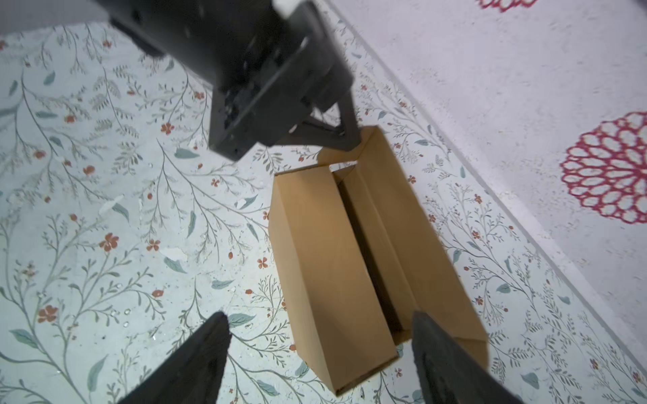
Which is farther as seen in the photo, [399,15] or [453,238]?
[399,15]

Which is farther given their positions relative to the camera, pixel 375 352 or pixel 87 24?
pixel 87 24

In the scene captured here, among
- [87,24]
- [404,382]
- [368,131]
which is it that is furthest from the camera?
[87,24]

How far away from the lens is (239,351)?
0.857ft

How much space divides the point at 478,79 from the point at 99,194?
2.086ft

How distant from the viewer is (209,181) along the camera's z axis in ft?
1.07

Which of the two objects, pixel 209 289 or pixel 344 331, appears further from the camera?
pixel 209 289

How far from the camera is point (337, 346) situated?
15.2 cm

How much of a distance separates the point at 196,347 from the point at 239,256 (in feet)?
0.78

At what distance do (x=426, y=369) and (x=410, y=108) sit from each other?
507mm

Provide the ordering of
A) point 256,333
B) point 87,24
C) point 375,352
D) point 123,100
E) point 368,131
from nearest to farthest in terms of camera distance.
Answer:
point 375,352 → point 368,131 → point 256,333 → point 123,100 → point 87,24

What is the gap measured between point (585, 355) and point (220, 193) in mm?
642

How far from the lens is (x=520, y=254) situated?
42.5 centimetres

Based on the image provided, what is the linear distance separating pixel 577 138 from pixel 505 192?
141 millimetres

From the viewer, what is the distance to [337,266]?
173mm

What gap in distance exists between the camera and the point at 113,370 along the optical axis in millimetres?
229

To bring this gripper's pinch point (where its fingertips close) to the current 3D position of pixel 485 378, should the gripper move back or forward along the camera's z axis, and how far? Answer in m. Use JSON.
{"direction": "back", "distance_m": 0.033}

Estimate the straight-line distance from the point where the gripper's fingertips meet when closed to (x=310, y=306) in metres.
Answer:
0.07

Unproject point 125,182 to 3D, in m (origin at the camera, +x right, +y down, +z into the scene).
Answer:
(-0.256, -0.018, 0.296)

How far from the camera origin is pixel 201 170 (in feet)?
1.07

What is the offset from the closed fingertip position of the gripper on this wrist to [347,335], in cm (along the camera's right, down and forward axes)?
(1.8, 3.8, 6.1)

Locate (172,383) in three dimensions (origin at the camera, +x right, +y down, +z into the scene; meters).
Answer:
(-0.040, 0.047, 0.061)

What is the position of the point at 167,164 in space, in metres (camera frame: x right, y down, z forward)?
(-0.217, -0.044, 0.319)

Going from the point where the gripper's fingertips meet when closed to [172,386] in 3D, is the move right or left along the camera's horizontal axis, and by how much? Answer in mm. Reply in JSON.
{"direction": "left", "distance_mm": 41}

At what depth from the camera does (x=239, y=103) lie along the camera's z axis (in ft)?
0.34

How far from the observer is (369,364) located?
0.497ft

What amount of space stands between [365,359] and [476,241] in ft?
1.19
